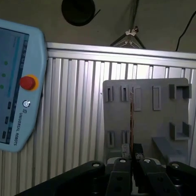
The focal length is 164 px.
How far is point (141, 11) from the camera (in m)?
1.19
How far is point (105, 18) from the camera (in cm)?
119.4
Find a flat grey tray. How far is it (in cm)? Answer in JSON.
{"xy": [158, 122], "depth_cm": 39.9}
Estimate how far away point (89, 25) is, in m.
1.20
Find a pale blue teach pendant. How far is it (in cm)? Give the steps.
Location: (5, 80)
Edge pixels: (16, 23), (16, 152)
Apparent span = 152 - 23 = 129 px
True span ≈ 29.4 cm
Depth = focal length * true span / apparent span = 164 * 29.4 / 129 = 37.4 cm
